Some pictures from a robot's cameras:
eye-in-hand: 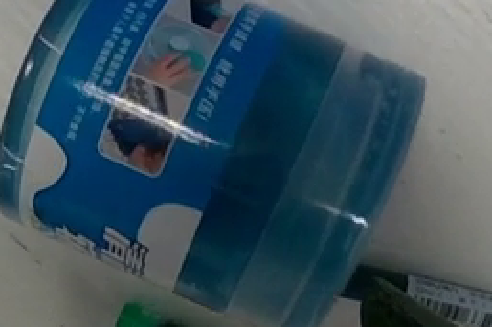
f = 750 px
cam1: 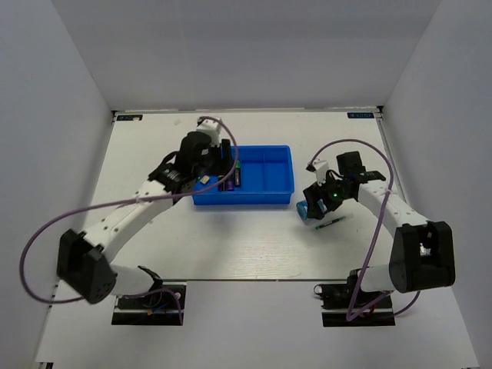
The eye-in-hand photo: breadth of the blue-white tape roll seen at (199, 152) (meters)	0.070
